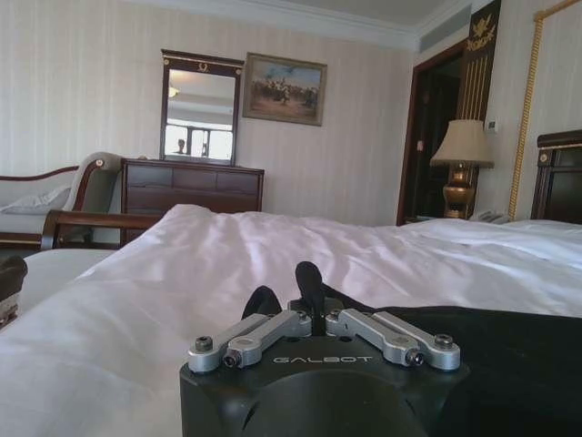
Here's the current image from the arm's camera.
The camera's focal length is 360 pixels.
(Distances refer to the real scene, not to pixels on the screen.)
**Question:** What's the as-the-crow-flies distance from the spot at (173, 256) to the spot at (191, 300)? A rough figure will do.
**Answer:** 0.2 m

**Question:** Can you tell me which is farther away, the spot at (547, 38) or the spot at (191, 300)?
A. the spot at (547, 38) B. the spot at (191, 300)
**Answer:** A

**Question:** If I drew a straight line from the spot at (543, 54) to the spot at (337, 213), how long would it be?
A. 1.1 m B. 2.1 m
**Answer:** B

**Question:** How big is the depth gap between the spot at (337, 213) and the spot at (543, 54)?
A. 4.9 m B. 2.7 m C. 0.9 m D. 1.5 m
**Answer:** D

**Question:** Can you tell if the spot at (173, 256) is more than 0.9 m away from the camera?
A. Yes B. No
**Answer:** B

**Question:** The spot at (534, 101) and the spot at (128, 44): which of them is farther from the lens?
A. the spot at (534, 101) B. the spot at (128, 44)
**Answer:** B

